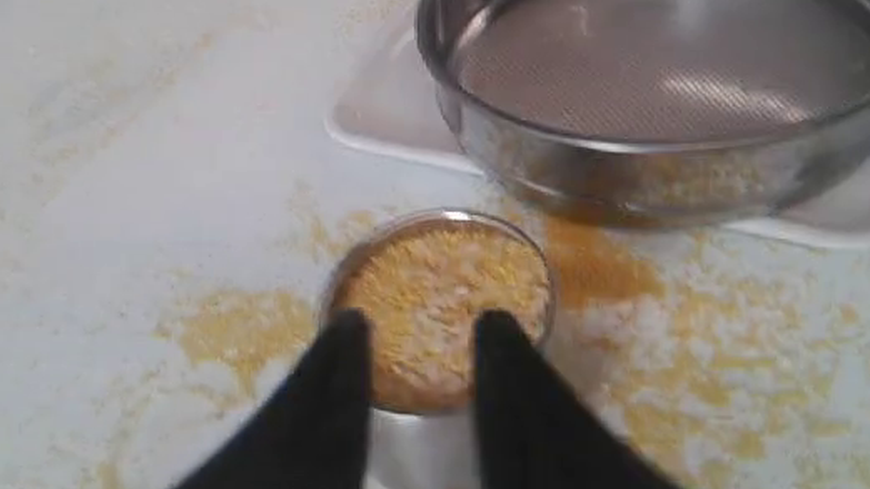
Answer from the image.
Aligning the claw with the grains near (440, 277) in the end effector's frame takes 0.6 centimeters to the right and 4.3 centimeters down.
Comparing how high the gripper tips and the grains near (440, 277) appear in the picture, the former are lower.
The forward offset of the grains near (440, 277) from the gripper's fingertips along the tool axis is 10.3 centimeters.
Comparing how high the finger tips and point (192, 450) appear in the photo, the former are higher.
